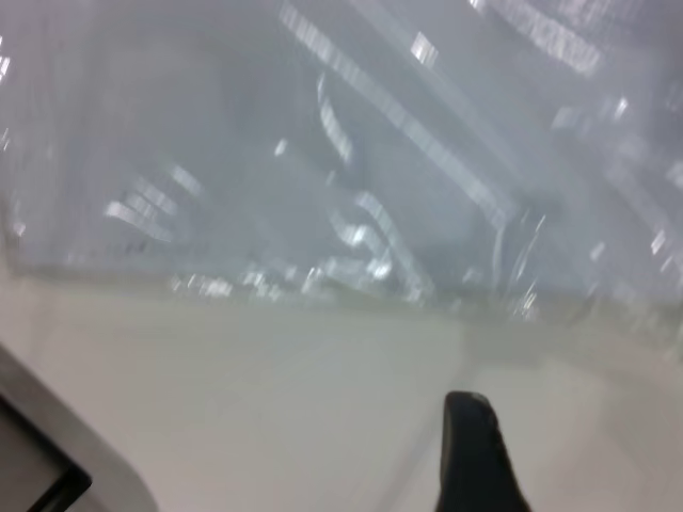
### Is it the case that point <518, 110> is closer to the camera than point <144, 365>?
yes

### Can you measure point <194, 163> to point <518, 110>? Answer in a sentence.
It comes to 10.0 centimetres.

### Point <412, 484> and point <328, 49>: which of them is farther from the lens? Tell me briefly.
point <412, 484>

